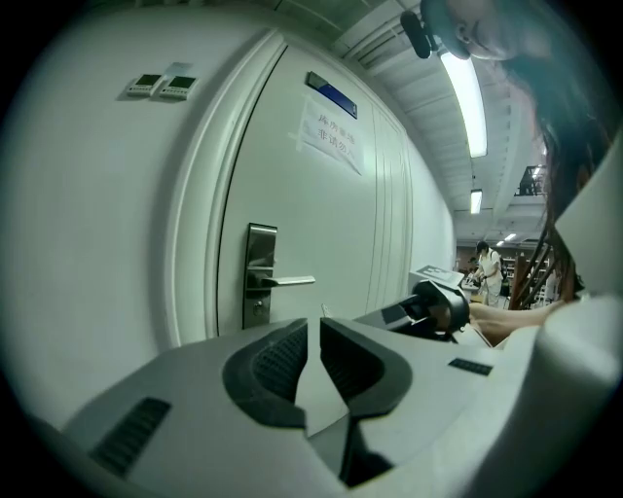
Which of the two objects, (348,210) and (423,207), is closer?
(348,210)

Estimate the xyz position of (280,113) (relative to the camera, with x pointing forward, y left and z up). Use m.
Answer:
(0.352, 0.096, 0.413)

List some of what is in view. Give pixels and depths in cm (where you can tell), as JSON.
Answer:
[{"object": "person", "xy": [484, 265]}, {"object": "paper notice", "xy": [331, 133], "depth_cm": 46.5}, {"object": "blue sign", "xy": [333, 94]}, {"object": "lock plate", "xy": [260, 274], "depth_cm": 34.1}]

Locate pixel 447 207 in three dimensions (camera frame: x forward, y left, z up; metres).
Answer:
(2.222, -2.639, 0.788)

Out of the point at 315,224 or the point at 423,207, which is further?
the point at 423,207

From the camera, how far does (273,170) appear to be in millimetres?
358

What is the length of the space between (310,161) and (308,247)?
0.269 metres

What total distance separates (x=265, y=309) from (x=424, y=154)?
86.07 inches

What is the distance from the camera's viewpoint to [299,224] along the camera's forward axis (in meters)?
0.413

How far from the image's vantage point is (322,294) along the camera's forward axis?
18.70 inches

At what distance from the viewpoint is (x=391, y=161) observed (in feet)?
2.429

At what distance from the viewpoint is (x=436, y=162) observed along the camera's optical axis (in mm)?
1720

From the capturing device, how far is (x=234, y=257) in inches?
12.45

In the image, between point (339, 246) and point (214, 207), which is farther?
point (339, 246)

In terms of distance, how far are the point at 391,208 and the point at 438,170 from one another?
2.234m

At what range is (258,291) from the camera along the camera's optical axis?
34.1cm

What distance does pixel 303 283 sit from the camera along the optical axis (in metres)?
0.349

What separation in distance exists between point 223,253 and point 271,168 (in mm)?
246
